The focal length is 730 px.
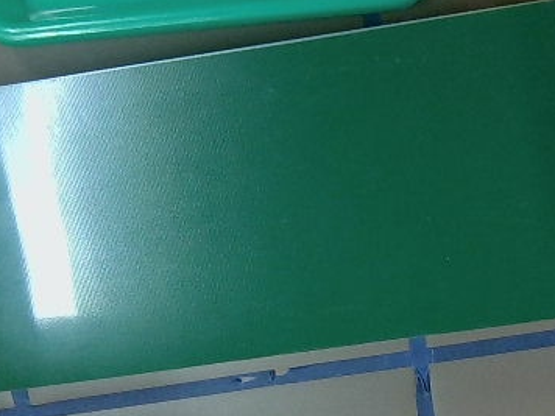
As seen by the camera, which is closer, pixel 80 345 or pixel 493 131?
pixel 493 131

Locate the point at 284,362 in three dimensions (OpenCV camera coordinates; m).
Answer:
(0.004, 0.093, 0.433)

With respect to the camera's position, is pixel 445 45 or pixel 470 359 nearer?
pixel 445 45

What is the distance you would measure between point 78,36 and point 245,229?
139 millimetres

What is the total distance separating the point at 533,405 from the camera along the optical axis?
41.8cm

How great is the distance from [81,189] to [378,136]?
0.146 m

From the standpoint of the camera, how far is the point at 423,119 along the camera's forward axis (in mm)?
340

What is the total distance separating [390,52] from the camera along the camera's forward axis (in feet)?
1.111

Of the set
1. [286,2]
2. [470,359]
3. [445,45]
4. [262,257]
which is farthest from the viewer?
[470,359]

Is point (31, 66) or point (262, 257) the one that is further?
point (31, 66)

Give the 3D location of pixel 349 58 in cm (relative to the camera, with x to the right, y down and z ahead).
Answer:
(3.4, -7.0, 34.1)

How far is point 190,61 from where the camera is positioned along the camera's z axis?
350 millimetres

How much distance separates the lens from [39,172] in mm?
366

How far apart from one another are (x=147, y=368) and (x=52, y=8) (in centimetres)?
20.7

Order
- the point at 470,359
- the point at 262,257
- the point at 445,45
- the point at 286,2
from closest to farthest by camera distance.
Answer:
the point at 445,45 → the point at 262,257 → the point at 286,2 → the point at 470,359

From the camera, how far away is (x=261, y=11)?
1.263 ft

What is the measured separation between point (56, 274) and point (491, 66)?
234 millimetres

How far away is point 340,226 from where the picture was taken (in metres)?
0.351

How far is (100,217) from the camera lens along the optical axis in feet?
1.198

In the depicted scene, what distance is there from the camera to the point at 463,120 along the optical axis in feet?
1.109

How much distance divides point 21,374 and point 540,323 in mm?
287

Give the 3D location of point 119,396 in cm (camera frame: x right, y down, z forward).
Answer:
(-9.7, 11.6, 44.8)

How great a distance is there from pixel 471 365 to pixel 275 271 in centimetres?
14.6
